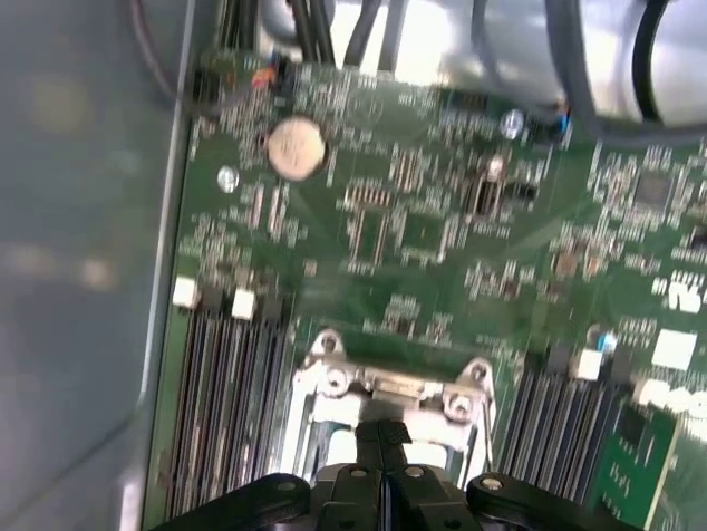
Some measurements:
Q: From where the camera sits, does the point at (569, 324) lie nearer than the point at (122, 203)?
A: no
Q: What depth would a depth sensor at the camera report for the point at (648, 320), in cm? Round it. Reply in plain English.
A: About 16 cm.
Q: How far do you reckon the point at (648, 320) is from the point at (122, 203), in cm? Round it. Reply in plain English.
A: Estimated: 18 cm.
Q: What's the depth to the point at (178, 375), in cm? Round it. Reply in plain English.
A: The camera is 17 cm from the point at (178, 375).
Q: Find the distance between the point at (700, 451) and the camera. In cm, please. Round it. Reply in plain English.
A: 16 cm, roughly.
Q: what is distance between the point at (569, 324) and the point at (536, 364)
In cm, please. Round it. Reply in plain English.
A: Around 2 cm, point to point.
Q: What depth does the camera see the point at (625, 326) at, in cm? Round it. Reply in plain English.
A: Roughly 16 cm.
